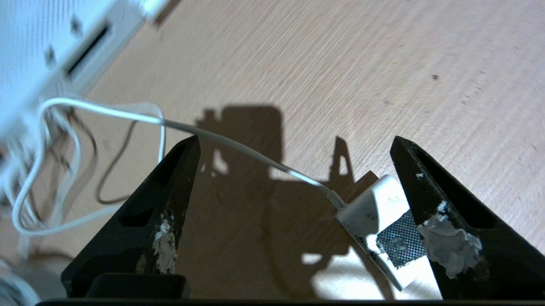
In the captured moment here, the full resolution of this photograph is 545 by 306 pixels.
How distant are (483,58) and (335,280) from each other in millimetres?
190

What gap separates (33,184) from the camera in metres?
0.25

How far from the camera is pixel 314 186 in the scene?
0.20 meters

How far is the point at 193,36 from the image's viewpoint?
0.25 metres

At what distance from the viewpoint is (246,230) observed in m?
0.21

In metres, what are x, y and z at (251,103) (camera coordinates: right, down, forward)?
(-0.017, -0.043, 0.224)

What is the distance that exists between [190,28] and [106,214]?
7.04 inches

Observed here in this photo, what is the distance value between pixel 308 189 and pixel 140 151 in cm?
14.6

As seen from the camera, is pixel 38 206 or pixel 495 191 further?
pixel 38 206

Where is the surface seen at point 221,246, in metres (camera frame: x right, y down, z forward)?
(-0.039, 0.068, 0.208)

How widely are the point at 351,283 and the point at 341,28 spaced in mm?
193

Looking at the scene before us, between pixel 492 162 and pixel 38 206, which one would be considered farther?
pixel 38 206

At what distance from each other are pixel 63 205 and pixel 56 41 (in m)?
0.14

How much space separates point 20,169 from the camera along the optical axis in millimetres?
252

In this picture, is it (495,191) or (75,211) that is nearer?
(495,191)

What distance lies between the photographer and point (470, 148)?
187mm

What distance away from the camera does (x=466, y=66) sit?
19.8cm

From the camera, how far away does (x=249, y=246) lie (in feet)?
0.67

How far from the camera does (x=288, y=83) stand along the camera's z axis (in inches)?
8.72

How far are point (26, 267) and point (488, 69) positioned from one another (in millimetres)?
400

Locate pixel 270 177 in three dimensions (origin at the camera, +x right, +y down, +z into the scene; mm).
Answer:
(-2, 15, 210)
